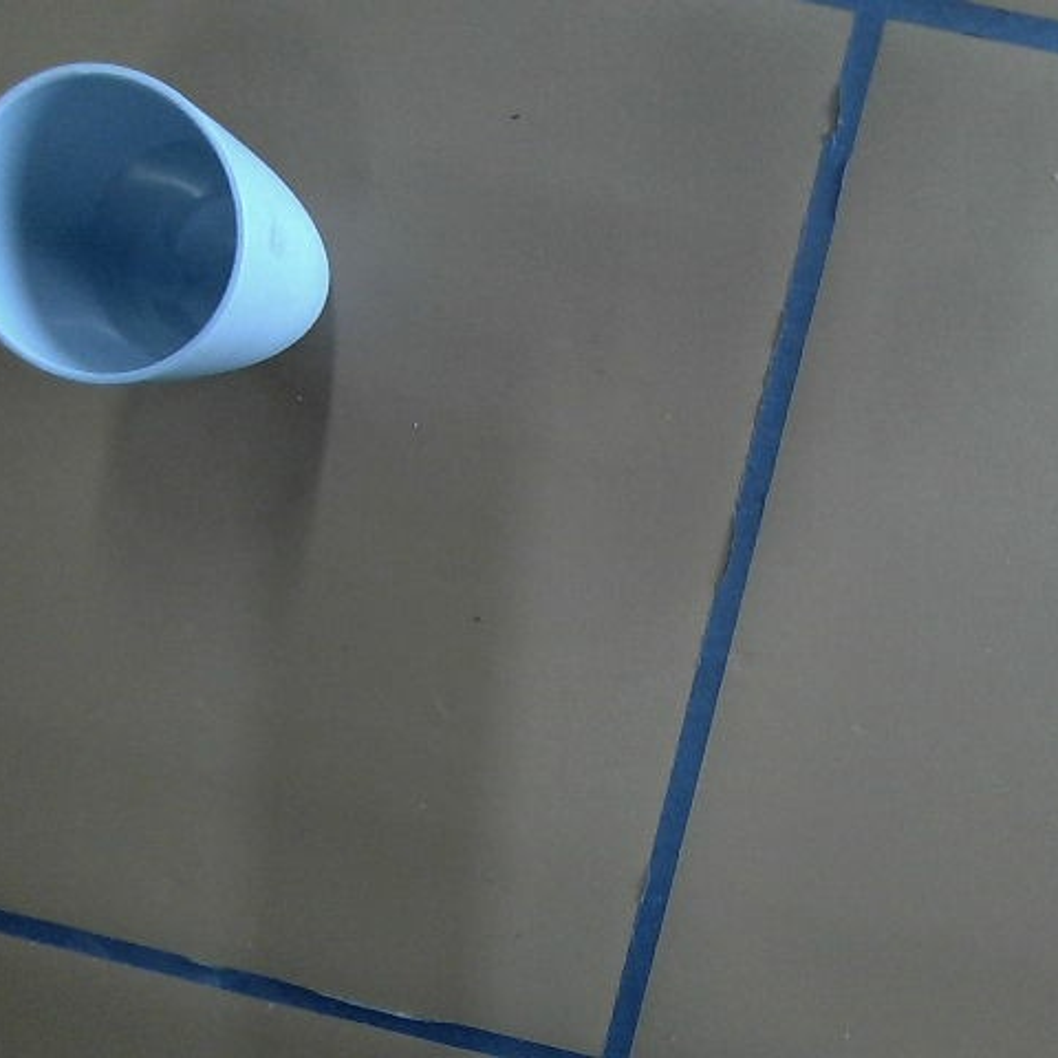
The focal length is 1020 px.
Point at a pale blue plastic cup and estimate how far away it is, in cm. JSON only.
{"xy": [128, 243], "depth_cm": 33.3}
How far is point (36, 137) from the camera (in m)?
0.272
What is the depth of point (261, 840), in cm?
38.6
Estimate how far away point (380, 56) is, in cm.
34.7
